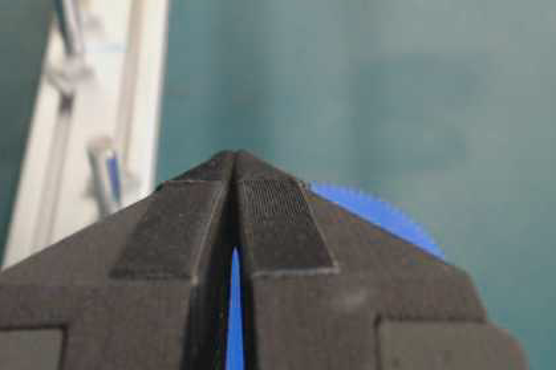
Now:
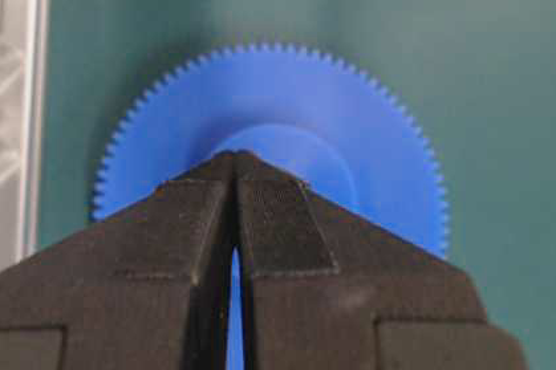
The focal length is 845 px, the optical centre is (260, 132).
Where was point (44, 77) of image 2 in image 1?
hidden
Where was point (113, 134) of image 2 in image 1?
hidden
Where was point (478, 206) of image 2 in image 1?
[484, 300]
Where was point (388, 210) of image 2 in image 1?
hidden
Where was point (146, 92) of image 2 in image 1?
hidden
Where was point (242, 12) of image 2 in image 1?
[298, 166]
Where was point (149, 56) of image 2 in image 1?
hidden
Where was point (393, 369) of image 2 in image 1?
on the gripper
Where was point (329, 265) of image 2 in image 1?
on the gripper
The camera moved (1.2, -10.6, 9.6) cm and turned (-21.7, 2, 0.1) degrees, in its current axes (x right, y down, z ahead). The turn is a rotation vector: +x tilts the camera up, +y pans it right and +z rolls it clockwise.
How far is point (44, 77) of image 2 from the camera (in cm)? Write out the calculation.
Match in image 1: hidden, so can't triangulate
Depth by eye ≈ 32.4 cm
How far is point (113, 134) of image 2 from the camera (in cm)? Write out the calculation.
Match in image 1: hidden, so can't triangulate
Depth by eye ≈ 32.2 cm
